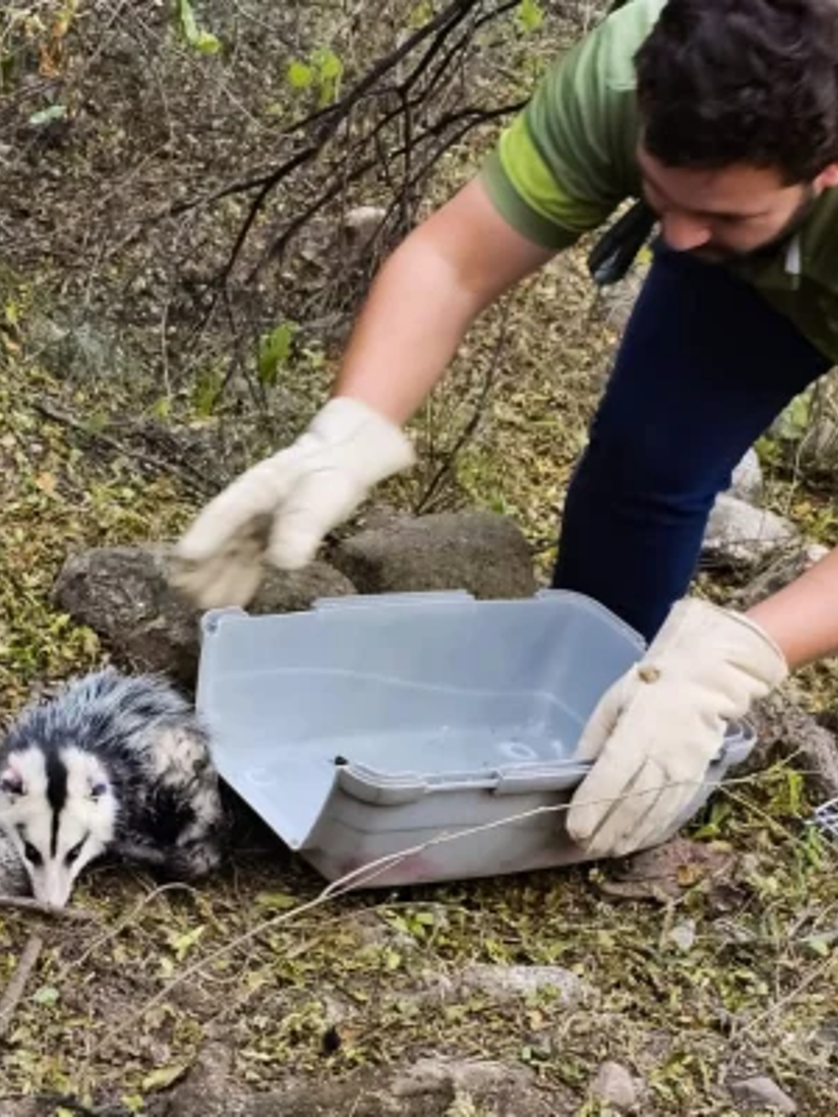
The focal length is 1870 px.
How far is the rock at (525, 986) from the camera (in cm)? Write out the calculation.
Opposite edges: (461, 980), (589, 987)
Actual span ≈ 17.2 cm
Span in the image = √((589 − 461)² + (987 − 980)²) = 128 px
Distance from the camera = focal length × actual span / span in the image = 1870 × 17.2 / 128 = 251.3 cm
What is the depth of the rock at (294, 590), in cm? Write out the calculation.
Opposite edges: (245, 608), (355, 588)
Actual span ≈ 19.0 cm
Span in the image = √((355 − 245)² + (608 − 588)²) = 112 px
Distance from the camera = focal length × actual span / span in the image = 1870 × 19.0 / 112 = 317.2 cm
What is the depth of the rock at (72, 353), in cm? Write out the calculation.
Opposite edges: (31, 346), (123, 351)
Actual span ≈ 19.4 cm
Span in the image = √((123 − 31)² + (351 − 346)²) = 92 px
Distance from the camera = focal length × actual span / span in the image = 1870 × 19.4 / 92 = 394.3 cm
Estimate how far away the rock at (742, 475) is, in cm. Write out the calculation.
Opposite edges: (754, 447), (735, 498)
Actual span ≈ 12.9 cm
Span in the image = √((754 − 735)² + (498 − 447)²) = 54 px
Distance from the camera = focal length × actual span / span in the image = 1870 × 12.9 / 54 = 446.7 cm
